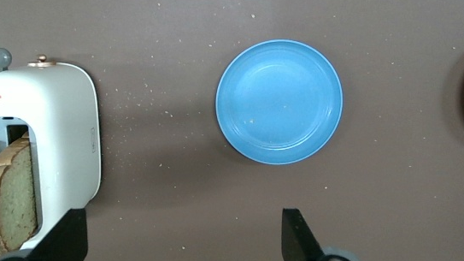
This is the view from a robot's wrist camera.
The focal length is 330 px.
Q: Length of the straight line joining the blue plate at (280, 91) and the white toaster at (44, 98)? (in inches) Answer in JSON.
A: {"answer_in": 13.4}
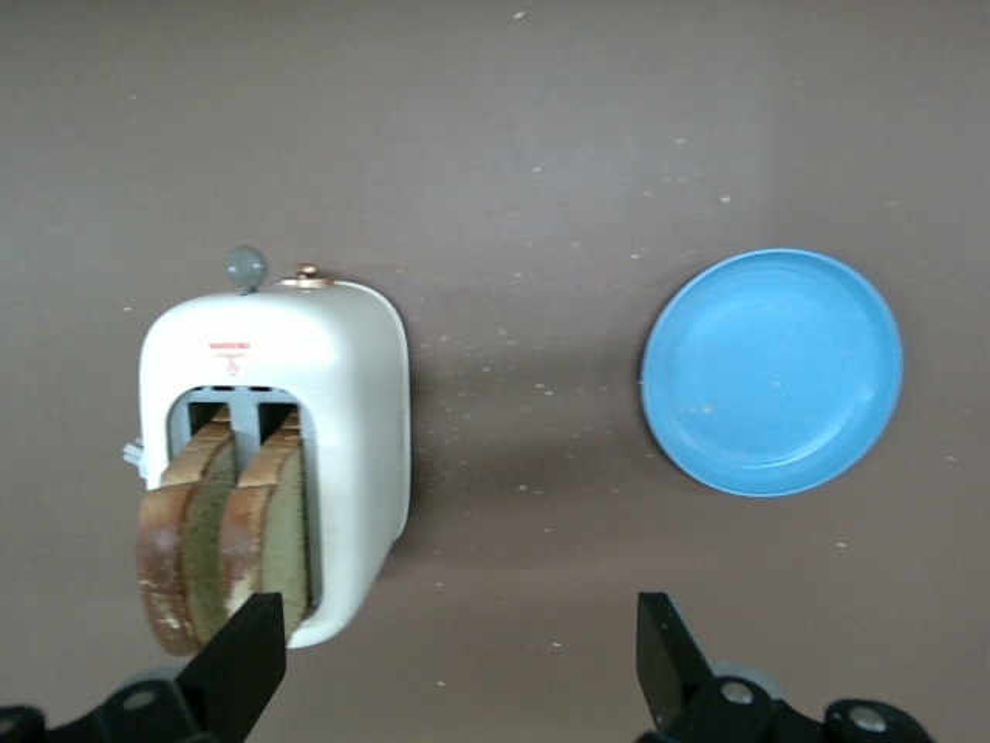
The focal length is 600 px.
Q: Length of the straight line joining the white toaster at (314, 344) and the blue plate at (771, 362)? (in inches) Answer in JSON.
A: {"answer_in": 13.9}
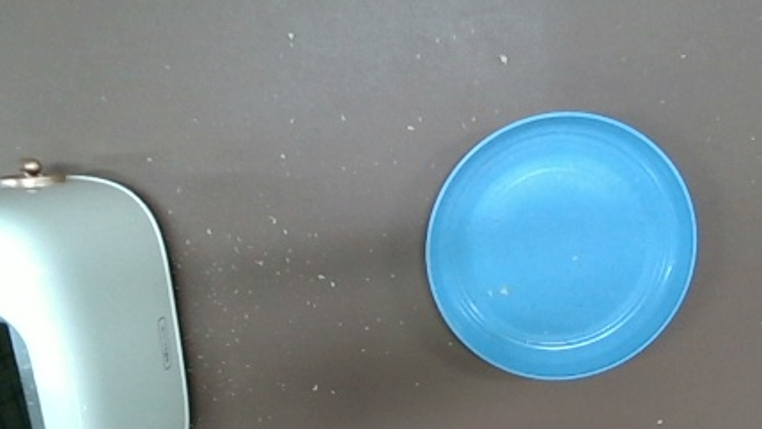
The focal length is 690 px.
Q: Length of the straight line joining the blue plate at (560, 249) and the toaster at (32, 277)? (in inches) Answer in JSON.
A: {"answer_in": 13.5}
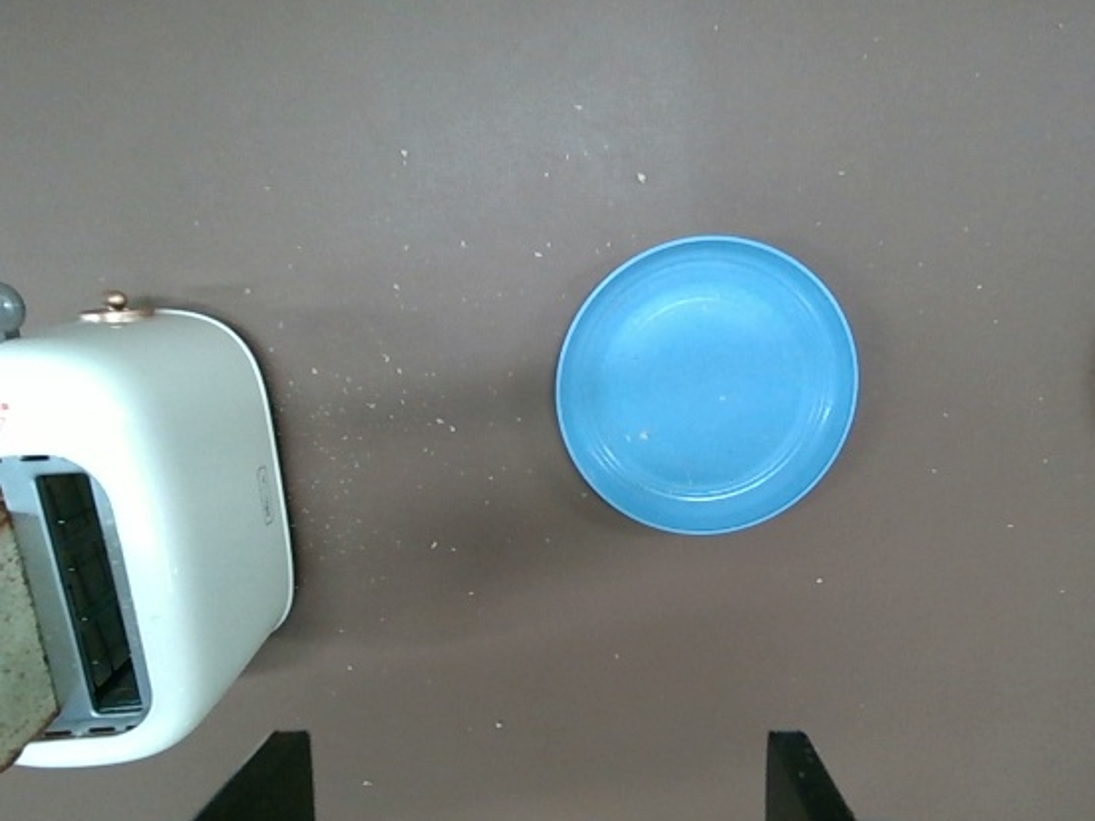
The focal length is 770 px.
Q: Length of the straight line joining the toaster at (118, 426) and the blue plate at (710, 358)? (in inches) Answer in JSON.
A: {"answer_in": 13.5}
